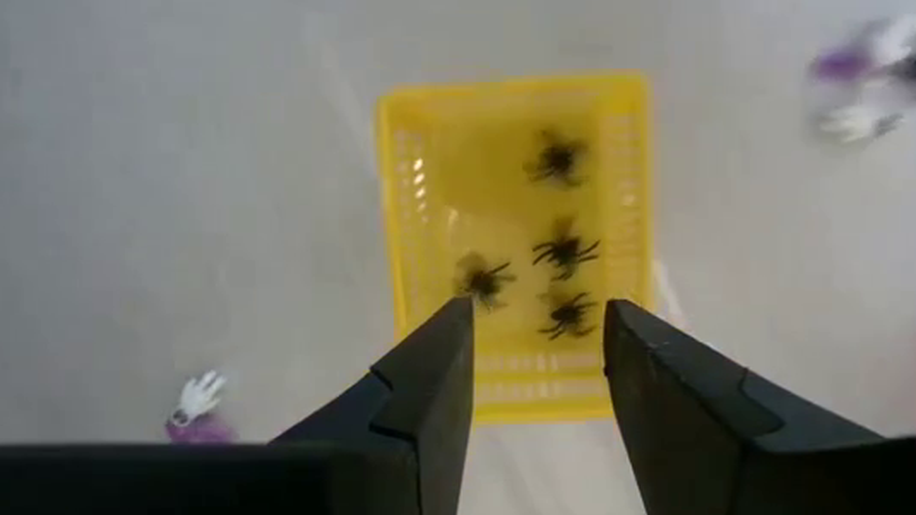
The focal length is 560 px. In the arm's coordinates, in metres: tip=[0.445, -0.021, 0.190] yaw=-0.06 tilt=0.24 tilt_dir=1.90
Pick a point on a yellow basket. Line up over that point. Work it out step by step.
Yellow basket: pixel (487, 195)
Spot straight below the gripper: (553, 226)
Gap right in the image ≈ -0.034 m
Gap up in the image ≈ 0.016 m
Image right, in the arm's axes = (cos(yaw), sin(yaw)) = (cos(-0.06), sin(-0.06)) = (0.998, -0.060)
Image up, in the arm's axes = (-sin(yaw), cos(yaw)) = (0.060, 0.998)
Move = gap right × image right + gap up × image up = -0.034 × (0.998, -0.060) + 0.016 × (0.060, 0.998) = (-0.033, 0.018) m
New position = tip + move = (0.445, -0.021) + (-0.033, 0.018) = (0.412, -0.003) m
Distance to move = √((-0.033)² + 0.018²) = 0.038 m
Lined up already (within 0.02 m)? 0.038 ≥ 0.02, so no
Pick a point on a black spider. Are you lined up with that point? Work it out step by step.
Black spider: pixel (562, 250)
Spot straight below the gripper: (553, 226)
Gap right in the image ≈ 0.005 m
Gap up in the image ≈ -0.013 m
Image right, in the arm's axes = (cos(yaw), sin(yaw)) = (cos(-0.06), sin(-0.06)) = (0.998, -0.060)
Image up, in the arm's axes = (-sin(yaw), cos(yaw)) = (0.060, 0.998)
Move = gap right × image right + gap up × image up = 0.005 × (0.998, -0.060) + (-0.013) × (0.060, 0.998) = (0.004, -0.013) m
New position = tip + move = (0.445, -0.021) + (0.004, -0.013) = (0.449, -0.034) m
Distance to move = √(0.004² + (-0.013)²) = 0.014 m
Lined up (within 0.02 m)? 0.014 < 0.02, so yes
